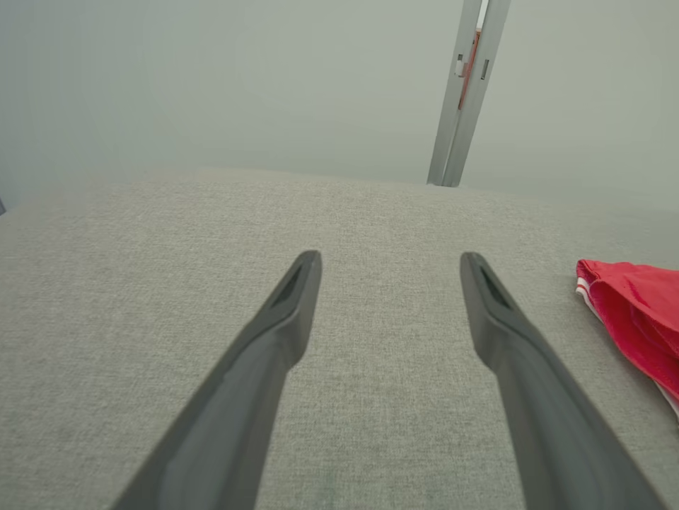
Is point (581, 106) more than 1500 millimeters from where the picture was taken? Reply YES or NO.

NO

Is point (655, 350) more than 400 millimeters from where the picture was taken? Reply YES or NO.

NO

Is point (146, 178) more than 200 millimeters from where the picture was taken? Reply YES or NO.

YES

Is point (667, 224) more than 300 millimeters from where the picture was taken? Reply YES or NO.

YES

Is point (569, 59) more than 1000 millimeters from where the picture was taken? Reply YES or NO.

NO

